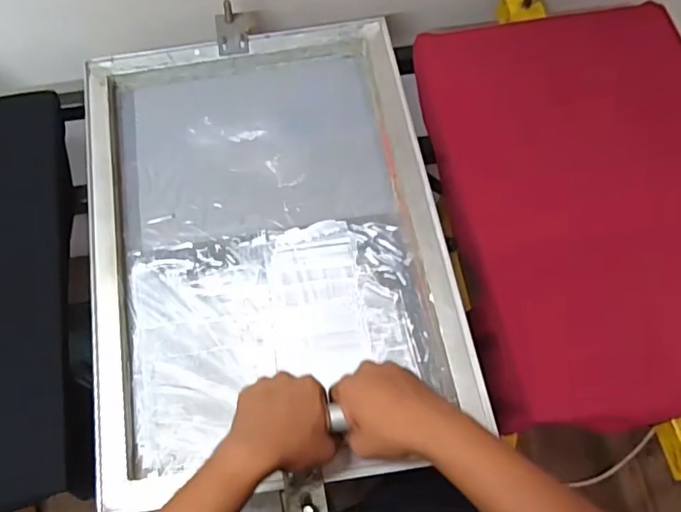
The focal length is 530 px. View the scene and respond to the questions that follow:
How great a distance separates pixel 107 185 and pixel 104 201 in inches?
1.07

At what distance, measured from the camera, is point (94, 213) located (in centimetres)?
70.5

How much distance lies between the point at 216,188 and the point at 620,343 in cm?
57.1

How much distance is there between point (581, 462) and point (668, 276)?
0.897 metres

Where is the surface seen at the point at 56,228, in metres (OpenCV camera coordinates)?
(-0.401, -0.037, 0.715)

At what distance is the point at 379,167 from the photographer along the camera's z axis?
784 millimetres

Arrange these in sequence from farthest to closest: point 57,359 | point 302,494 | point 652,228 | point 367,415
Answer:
point 652,228 → point 57,359 → point 302,494 → point 367,415

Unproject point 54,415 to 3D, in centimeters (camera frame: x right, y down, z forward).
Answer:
(-35.8, 19.9, 60.4)

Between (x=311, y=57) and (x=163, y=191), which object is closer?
(x=163, y=191)

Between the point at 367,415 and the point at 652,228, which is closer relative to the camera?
the point at 367,415

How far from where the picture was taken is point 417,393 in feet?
1.563

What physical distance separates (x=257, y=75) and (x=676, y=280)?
25.36 inches

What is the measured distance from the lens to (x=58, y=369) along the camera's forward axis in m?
0.631

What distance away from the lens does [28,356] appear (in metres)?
0.601

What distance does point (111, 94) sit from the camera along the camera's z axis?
31.89 inches

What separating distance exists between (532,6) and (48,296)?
2.916ft

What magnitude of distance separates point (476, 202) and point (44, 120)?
0.637 m

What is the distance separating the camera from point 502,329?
71.1 centimetres

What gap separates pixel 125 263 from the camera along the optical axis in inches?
27.62

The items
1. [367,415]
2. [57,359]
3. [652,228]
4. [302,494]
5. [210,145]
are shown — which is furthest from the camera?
[210,145]

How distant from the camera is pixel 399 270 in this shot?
0.720 meters

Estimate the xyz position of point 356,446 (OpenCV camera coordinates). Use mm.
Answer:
(14, 185, 492)

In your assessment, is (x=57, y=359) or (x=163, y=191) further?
(x=163, y=191)
